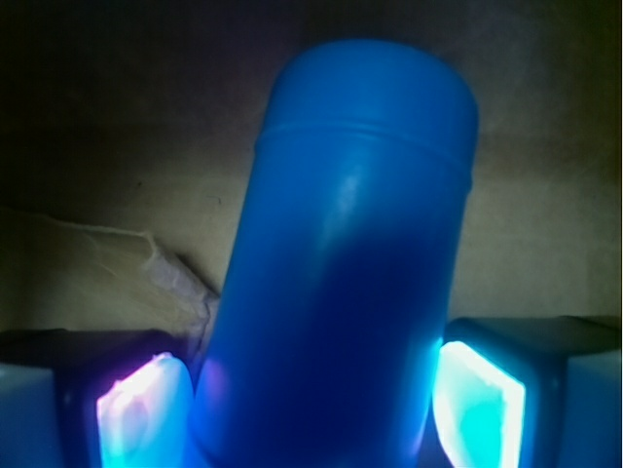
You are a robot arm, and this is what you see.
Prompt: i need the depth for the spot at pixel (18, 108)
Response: about 67 mm

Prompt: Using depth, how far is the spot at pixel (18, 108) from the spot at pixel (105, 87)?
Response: about 22 mm

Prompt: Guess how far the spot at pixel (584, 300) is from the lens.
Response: about 65 mm

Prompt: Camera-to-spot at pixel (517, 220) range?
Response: about 69 mm

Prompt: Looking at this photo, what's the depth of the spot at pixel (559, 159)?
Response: about 67 mm

